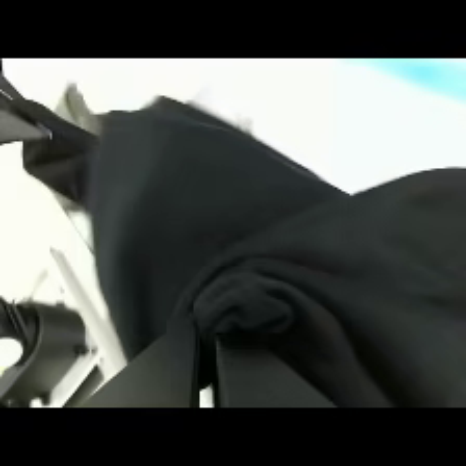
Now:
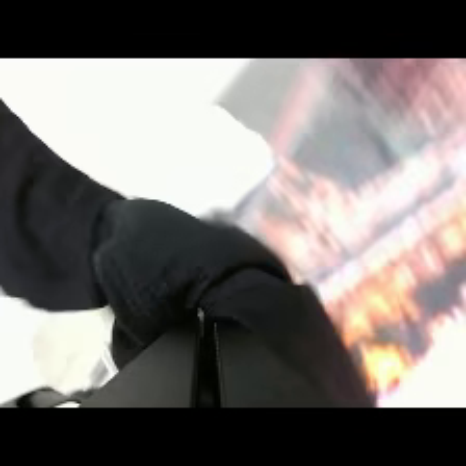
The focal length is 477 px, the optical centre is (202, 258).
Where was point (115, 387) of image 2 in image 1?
on the gripper
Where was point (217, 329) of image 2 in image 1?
on the gripper
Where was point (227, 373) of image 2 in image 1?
on the gripper
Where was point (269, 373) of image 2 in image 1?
on the gripper
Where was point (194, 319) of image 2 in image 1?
on the gripper
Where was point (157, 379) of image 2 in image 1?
on the gripper
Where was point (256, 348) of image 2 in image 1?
on the gripper
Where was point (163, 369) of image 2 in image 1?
on the gripper
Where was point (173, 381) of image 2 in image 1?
on the gripper
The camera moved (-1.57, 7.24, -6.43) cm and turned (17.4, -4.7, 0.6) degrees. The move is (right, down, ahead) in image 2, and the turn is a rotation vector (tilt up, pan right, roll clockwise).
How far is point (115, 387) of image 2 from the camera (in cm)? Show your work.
In image 1: it moves with the camera, so can't triangulate
Depth by eye ≈ 12.8 cm
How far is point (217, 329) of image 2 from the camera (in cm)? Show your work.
In image 1: it moves with the camera, so can't triangulate
Depth by eye ≈ 17.4 cm
